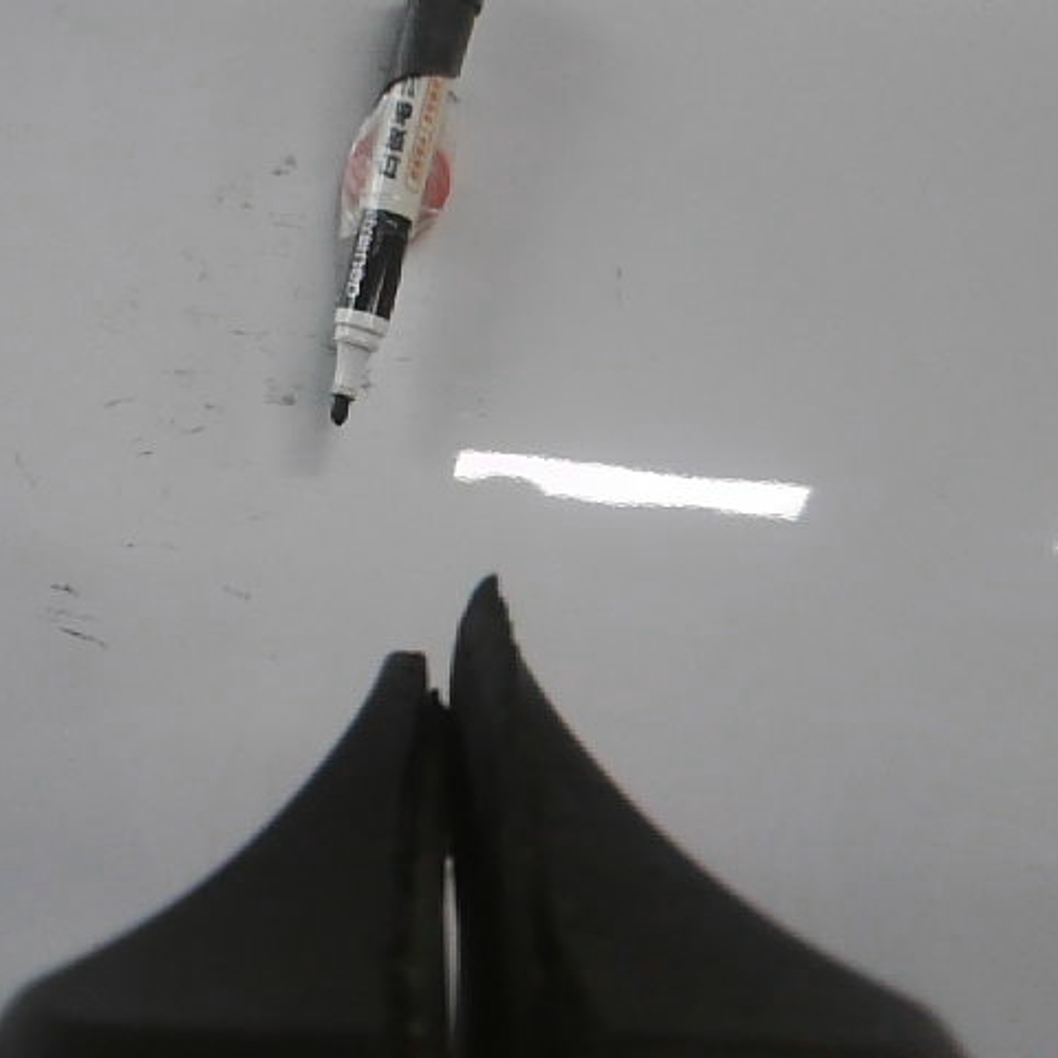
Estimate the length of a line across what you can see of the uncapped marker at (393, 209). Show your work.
Actual span ≈ 2.9 cm
Edge pixels: (340, 200), (438, 217)
Span in pixels = √((438 - 340)² + (217 - 200)²) = 99 px
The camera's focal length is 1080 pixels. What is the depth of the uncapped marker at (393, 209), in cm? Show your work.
Distance = focal length × actual span / span in pixels = 1080 × 2.9 / 99 = 31.6 cm
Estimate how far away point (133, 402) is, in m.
0.313
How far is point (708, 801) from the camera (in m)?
0.320
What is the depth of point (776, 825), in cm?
32.1
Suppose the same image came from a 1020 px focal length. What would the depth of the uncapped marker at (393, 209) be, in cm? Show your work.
Distance = focal length × actual span / span in pixels = 1020 × 2.9 / 99 = 29.9 cm
